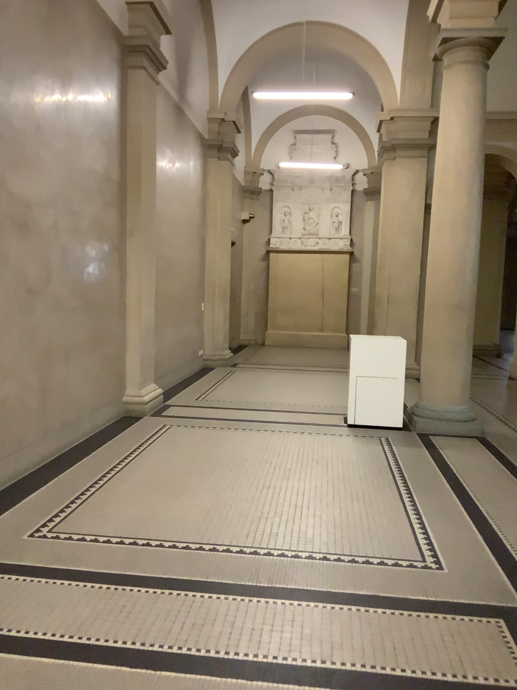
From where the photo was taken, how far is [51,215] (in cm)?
465

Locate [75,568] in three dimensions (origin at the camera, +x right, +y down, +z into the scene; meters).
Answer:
(-0.97, 1.19, 3.01)

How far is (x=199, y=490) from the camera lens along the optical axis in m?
4.18

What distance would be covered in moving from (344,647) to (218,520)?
142 centimetres

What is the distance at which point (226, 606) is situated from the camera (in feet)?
8.81

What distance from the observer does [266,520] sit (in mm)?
3688

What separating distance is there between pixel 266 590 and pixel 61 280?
319 centimetres

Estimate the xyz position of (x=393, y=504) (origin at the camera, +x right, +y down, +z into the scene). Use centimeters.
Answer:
(94, 113, 402)

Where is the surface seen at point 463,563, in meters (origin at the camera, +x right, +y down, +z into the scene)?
(1.14, 1.23, 3.19)

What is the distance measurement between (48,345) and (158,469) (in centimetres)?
138

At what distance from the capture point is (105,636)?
2.44m

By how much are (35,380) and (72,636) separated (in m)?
2.57

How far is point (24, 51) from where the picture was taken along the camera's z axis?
162 inches

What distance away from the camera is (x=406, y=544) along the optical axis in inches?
134

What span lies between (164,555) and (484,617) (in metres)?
1.67

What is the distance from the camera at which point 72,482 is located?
4289mm

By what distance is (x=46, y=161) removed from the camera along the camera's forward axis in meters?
4.50
